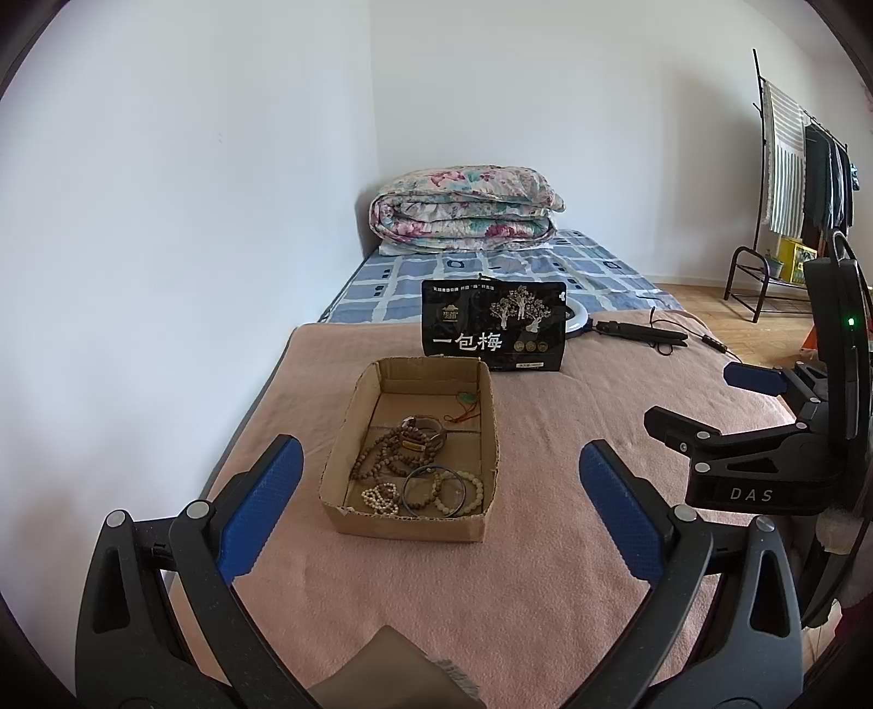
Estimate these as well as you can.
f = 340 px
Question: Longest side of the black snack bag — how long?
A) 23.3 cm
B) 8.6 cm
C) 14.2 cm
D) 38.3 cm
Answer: A

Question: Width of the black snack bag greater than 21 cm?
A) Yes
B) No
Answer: B

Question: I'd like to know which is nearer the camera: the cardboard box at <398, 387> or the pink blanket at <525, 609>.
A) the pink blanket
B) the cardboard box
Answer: A

